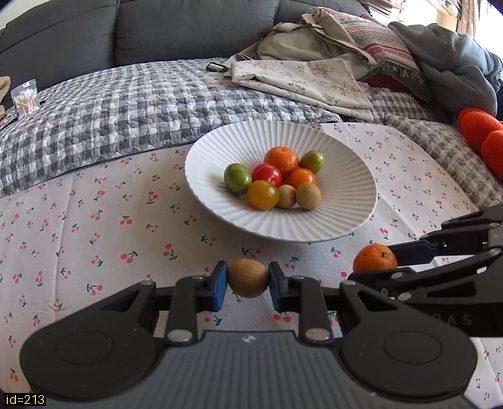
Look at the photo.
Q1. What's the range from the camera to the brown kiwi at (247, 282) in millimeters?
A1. Depth: 139mm.

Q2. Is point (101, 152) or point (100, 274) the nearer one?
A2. Point (100, 274) is nearer the lens.

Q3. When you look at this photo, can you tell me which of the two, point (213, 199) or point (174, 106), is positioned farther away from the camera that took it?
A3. Point (174, 106) is further.

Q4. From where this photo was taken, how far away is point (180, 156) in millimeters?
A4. Depth: 313mm.

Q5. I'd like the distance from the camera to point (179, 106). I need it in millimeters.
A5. 336mm from the camera.

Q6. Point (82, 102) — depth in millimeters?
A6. Approximately 306mm.

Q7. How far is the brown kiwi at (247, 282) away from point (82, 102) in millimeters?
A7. Around 414mm.

